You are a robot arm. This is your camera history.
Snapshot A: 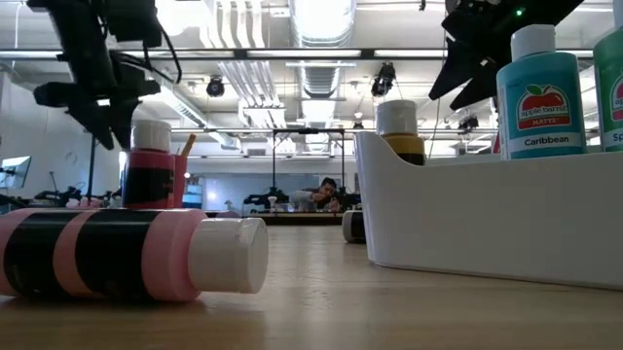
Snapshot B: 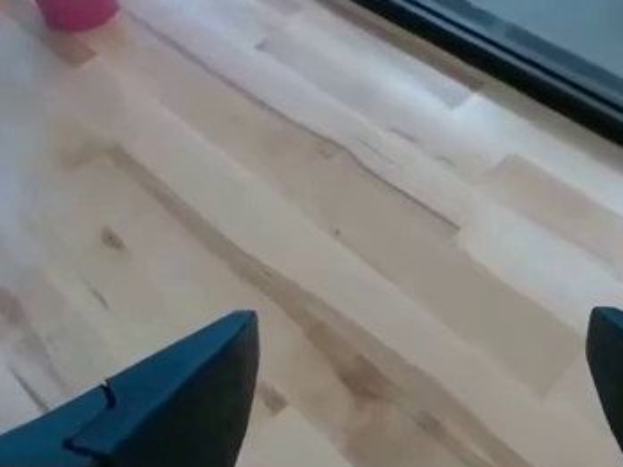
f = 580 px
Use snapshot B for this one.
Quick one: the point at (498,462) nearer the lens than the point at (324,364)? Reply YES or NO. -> YES.
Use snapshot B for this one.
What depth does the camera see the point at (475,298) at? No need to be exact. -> ~13 inches.
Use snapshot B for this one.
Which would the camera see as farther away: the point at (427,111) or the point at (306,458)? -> The point at (427,111).
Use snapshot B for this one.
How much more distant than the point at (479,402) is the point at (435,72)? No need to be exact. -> ~6 inches.
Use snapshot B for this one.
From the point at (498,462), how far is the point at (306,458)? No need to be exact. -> ~4 inches.
